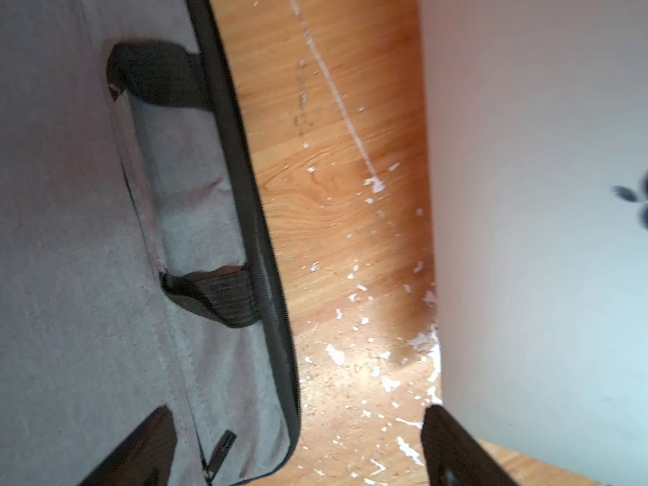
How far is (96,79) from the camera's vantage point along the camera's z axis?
0.184 m

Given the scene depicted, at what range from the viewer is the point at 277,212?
24.9cm

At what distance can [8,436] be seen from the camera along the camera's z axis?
0.595ft

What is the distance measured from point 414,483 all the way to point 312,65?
0.356 m

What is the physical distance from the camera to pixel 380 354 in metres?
0.277

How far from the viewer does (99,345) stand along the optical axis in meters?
0.192

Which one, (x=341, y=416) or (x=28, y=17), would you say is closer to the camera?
(x=28, y=17)

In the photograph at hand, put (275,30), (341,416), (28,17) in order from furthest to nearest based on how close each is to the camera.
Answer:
(341,416), (275,30), (28,17)

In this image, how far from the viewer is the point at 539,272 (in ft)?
0.587

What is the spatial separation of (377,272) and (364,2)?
0.207 meters

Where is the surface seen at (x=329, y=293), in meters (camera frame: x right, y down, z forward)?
(0.004, 0.040, 0.263)

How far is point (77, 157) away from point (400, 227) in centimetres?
24.3

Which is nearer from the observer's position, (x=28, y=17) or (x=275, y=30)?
(x=28, y=17)

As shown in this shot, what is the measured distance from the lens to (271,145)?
0.245 m

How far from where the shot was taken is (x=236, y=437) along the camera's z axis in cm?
21.7

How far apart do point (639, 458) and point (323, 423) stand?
0.193m

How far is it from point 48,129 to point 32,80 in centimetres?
2.8

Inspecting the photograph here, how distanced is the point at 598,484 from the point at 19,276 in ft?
1.776

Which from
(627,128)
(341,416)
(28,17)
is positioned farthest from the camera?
(341,416)

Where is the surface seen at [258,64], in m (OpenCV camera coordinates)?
(-0.052, -0.130, 0.240)

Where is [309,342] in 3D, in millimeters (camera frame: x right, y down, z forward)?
(-13, 79, 262)

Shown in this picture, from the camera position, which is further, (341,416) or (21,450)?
(341,416)

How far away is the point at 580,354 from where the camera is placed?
17.6cm
